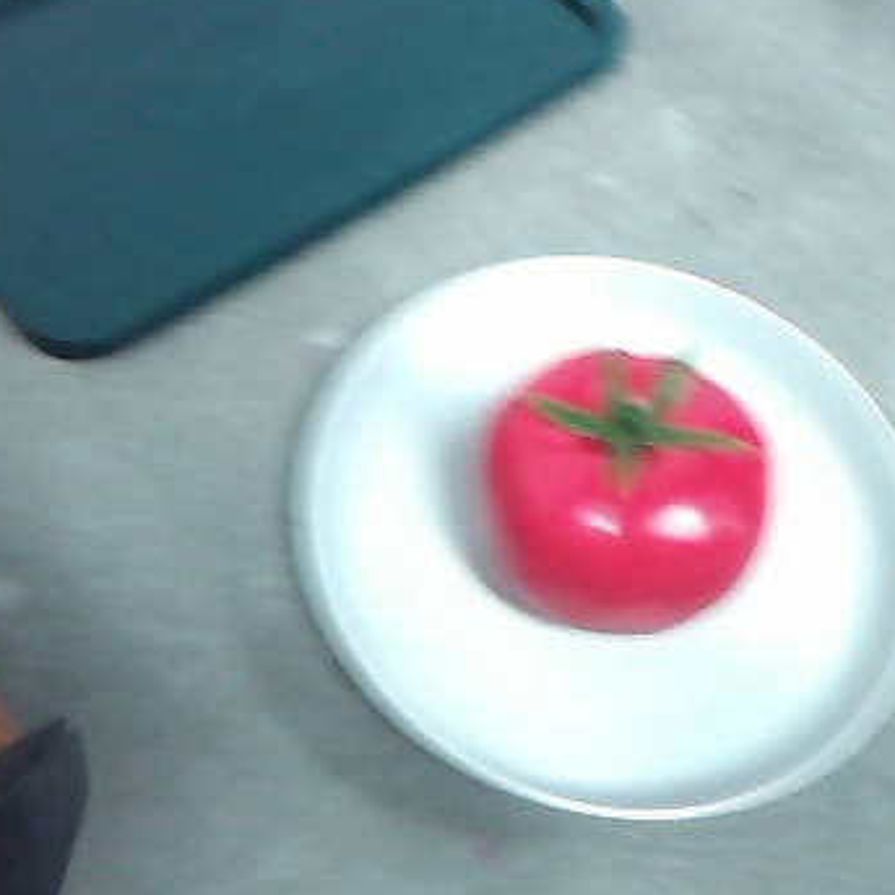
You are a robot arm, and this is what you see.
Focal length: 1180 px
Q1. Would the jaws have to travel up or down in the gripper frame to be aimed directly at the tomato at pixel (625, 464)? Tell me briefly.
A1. Go down.

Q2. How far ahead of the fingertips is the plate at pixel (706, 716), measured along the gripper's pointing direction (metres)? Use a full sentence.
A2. The forward distance from the fingertips along the gripper's pointing direction to the plate at pixel (706, 716) is 0.181 m.

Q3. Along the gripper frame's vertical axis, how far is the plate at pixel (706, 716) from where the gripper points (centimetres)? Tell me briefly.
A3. It's 11.2 cm down in the gripper's frame.

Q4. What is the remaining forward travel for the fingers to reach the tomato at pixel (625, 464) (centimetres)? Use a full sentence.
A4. Along the gripper's pointing direction, the tomato at pixel (625, 464) lies ahead of the fingertips by 17.5 cm.

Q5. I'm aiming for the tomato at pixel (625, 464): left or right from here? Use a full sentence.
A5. From the hand's current position, the tomato at pixel (625, 464) is to the right.

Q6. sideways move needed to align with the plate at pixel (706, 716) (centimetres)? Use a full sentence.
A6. The left-right offset of the plate at pixel (706, 716) with respect to the end effector is 4.9 cm to the right.

